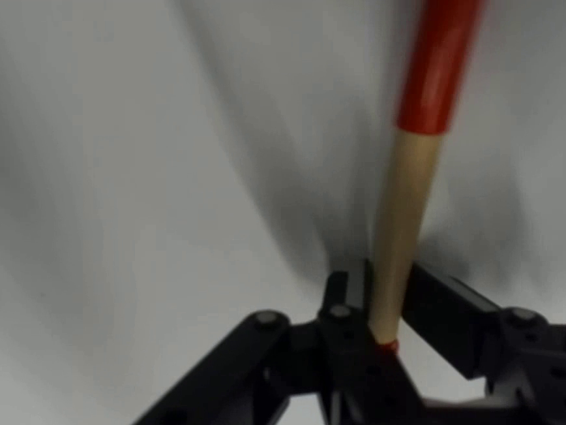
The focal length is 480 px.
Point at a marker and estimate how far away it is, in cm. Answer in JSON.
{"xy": [407, 196], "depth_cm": 14.0}
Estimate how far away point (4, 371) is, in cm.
23.0
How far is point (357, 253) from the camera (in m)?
0.17
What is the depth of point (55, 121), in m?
0.16
